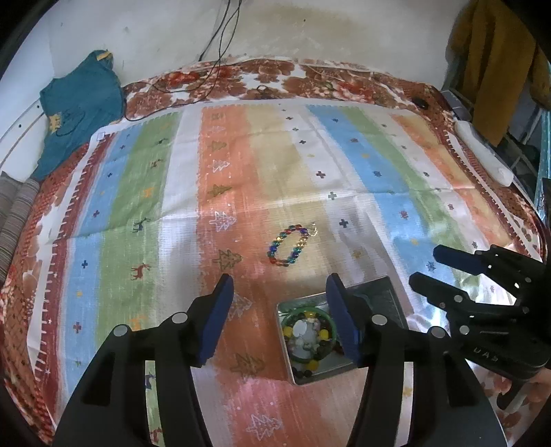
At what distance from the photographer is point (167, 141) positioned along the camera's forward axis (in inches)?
16.91

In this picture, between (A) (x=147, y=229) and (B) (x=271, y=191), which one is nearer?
(A) (x=147, y=229)

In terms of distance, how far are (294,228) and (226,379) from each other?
0.236 metres

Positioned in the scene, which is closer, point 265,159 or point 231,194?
point 231,194

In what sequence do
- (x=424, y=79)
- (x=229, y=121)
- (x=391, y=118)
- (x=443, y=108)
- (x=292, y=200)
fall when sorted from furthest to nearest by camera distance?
1. (x=424, y=79)
2. (x=443, y=108)
3. (x=391, y=118)
4. (x=229, y=121)
5. (x=292, y=200)

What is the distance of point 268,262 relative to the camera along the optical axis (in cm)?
29.7

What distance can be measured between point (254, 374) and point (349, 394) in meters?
0.122

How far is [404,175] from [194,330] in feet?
1.717

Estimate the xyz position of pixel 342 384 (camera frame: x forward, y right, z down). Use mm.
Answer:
(200, 79, 196)

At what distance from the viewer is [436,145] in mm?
575

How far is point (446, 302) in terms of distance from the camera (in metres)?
0.108

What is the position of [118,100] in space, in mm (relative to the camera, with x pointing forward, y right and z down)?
(506, -596, -467)

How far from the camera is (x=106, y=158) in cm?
40.1

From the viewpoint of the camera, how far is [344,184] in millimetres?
390

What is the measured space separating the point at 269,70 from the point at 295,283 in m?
0.799

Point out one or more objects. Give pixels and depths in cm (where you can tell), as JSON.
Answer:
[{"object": "square metal tin", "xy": [315, 370], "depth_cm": 21.0}, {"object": "green bangle", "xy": [293, 315]}, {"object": "floral bedspread", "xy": [241, 77], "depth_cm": 64.4}, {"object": "striped cloth", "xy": [179, 193], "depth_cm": 34.8}, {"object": "multicoloured bead bracelet", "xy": [290, 246]}, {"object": "teal garment", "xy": [78, 113]}]

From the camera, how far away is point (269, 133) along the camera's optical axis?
0.470 m

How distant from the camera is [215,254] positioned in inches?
11.56
